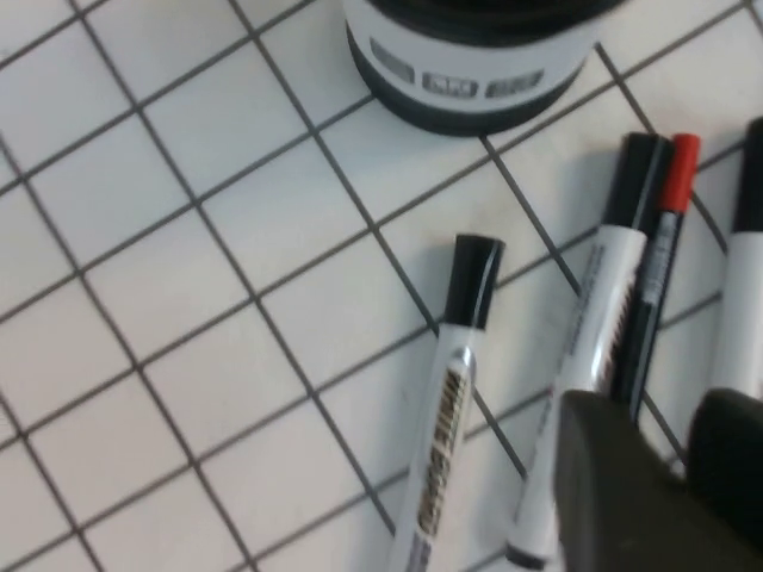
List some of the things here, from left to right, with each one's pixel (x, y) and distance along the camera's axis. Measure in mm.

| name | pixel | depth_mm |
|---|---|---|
| black and white container | [451, 67] | 189 |
| black pen with red cap | [633, 359] | 235 |

